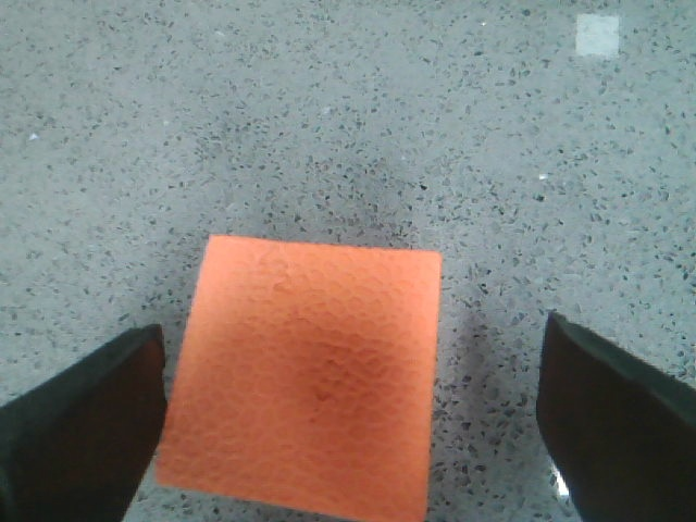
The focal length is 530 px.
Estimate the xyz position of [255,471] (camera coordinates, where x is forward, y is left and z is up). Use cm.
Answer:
(11.5, 2.0, -5.0)

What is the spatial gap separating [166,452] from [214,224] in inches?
4.08

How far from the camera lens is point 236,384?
4.81 inches

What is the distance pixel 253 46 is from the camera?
236 millimetres

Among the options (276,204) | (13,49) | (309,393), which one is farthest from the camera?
(13,49)

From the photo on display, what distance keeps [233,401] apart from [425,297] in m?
0.050

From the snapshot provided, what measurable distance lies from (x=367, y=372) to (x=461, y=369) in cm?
6.7

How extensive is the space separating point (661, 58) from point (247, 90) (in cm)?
16.5

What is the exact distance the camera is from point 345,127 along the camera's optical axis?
0.215 m

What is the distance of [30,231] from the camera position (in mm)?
218

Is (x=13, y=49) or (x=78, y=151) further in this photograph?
(x=13, y=49)

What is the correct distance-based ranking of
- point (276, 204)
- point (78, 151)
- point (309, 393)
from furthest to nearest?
point (78, 151) → point (276, 204) → point (309, 393)

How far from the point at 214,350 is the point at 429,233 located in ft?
0.315

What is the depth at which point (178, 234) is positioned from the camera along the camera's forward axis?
0.683 ft

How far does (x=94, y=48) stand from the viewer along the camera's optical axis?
0.248 m

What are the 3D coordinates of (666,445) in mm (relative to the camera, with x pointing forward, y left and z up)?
(68, -40, -27)

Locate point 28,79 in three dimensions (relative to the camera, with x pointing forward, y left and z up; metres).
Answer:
(0.247, 0.147, 0.072)

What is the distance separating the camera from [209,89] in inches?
9.08

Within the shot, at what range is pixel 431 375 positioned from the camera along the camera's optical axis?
0.118 metres

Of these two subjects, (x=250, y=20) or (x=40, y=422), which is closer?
(x=40, y=422)

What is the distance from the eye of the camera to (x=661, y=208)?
186 millimetres

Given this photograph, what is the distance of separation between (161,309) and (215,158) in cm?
6.4

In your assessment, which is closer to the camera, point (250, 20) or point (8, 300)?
point (8, 300)
